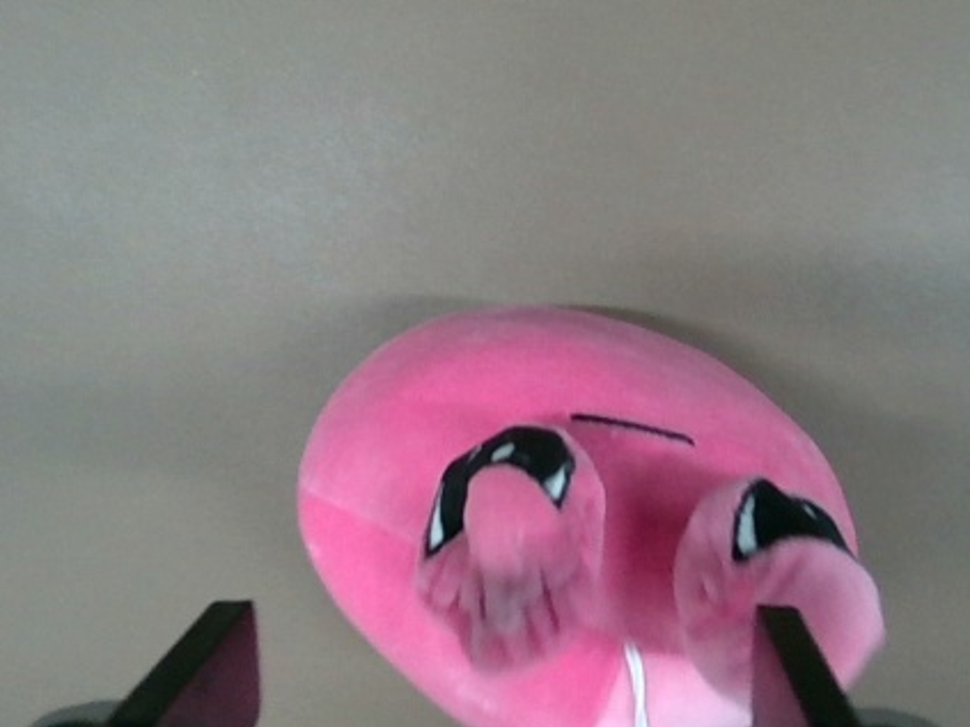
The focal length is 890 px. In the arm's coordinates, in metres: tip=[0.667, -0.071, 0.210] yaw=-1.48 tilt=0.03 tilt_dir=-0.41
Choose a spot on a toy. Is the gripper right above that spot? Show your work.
Toy: pixel (556, 507)
Going straight down, the gripper lands at: (512, 589)
Gap right in the picture ≈ 0.011 m
Gap up in the picture ≈ 0.016 m
Picture right, in the arm's axes = (cos(yaw), sin(yaw)) = (cos(-1.48), sin(-1.48)) = (0.091, -0.996)
Picture up, in the arm's axes = (-sin(yaw), cos(yaw)) = (0.996, 0.091)
Move = gap right × picture right + gap up × picture up = 0.011 × (0.091, -0.996) + 0.016 × (0.996, 0.091) = (0.017, -0.009) m
Goal = tip + move = (0.667, -0.071) + (0.017, -0.009) = (0.684, -0.080) m
Length of the move = √(0.017² + (-0.009)²) = 0.019 m
Lined up (within 0.02 m)? 0.019 < 0.02, so yes
